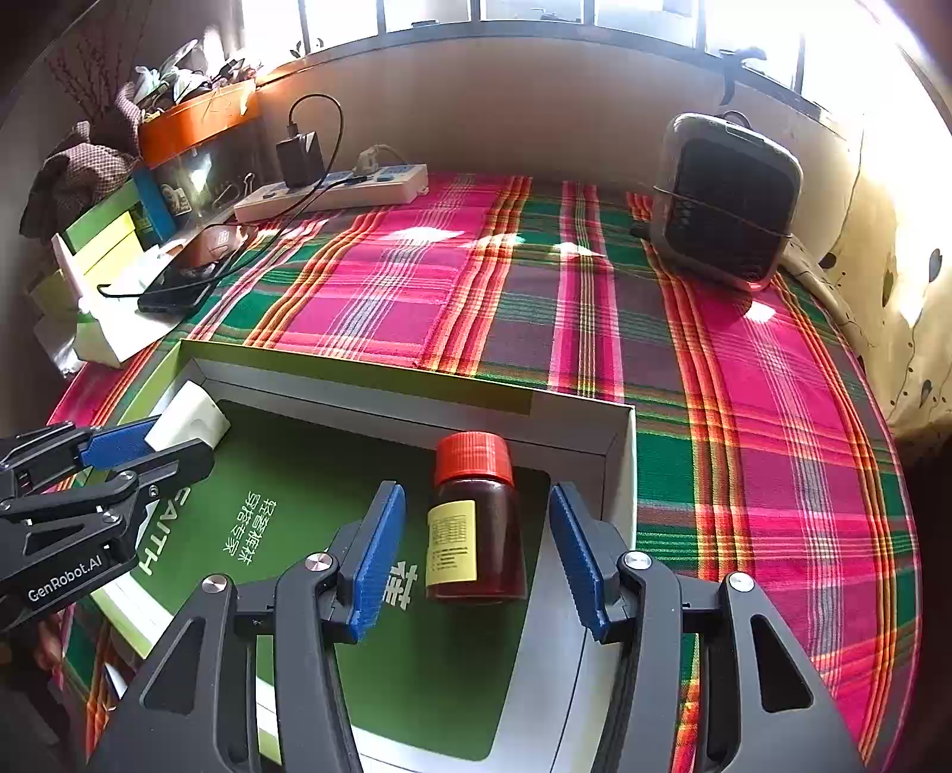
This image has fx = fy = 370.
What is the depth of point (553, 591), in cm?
11.7
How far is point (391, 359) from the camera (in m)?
0.194
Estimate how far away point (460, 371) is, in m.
0.187
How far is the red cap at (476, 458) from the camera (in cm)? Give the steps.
Physical size ~ 2.5 cm
Endpoints: (436, 458), (508, 458)
Size in pixels = 508 - 436 = 72 px
Distance from the camera = focal length * physical size / size in pixels = 370 * 2.5 / 72 = 12.8 cm
